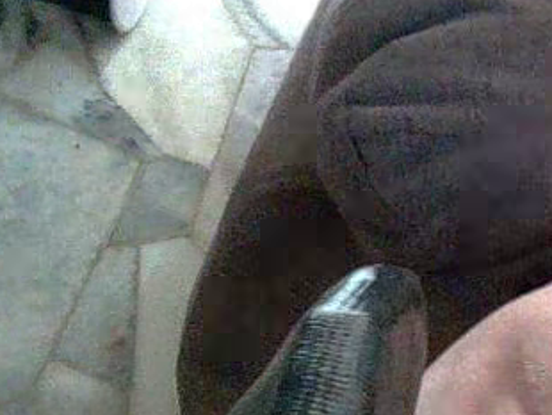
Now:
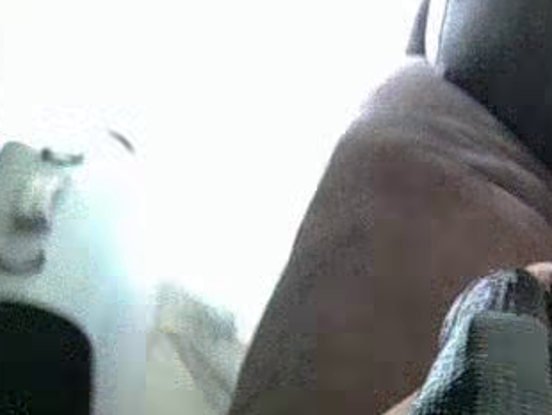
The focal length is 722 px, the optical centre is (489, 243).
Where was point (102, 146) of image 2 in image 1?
out of view
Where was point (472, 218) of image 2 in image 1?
out of view
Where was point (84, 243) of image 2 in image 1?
out of view
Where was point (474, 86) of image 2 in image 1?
out of view
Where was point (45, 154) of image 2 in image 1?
out of view
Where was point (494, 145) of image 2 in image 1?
out of view
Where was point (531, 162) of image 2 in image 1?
out of view
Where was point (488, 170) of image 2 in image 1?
out of view
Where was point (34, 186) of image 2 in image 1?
out of view
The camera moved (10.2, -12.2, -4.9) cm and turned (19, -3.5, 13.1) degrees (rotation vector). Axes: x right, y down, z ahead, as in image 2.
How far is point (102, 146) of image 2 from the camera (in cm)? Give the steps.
Match in image 1: out of view, so can't triangulate
Estimated depth ≈ 96.5 cm
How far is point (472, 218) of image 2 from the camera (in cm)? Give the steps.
Match in image 1: out of view, so can't triangulate
Estimated depth ≈ 53.7 cm
